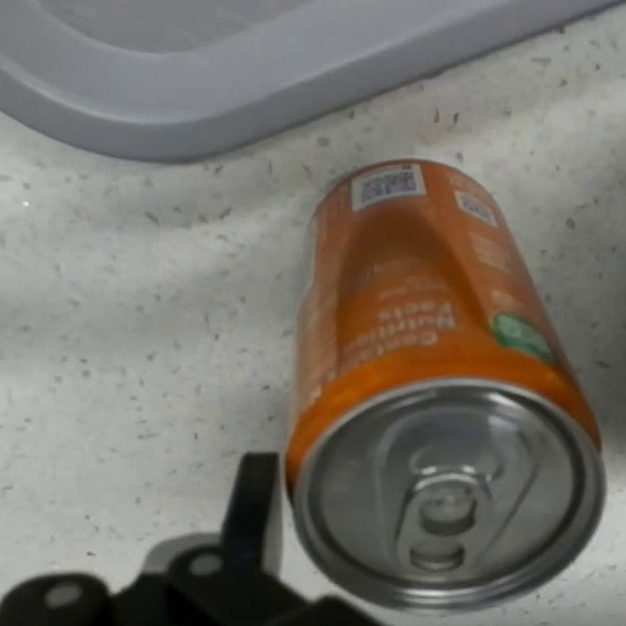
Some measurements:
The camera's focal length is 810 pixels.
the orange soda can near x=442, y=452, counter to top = 104 mm
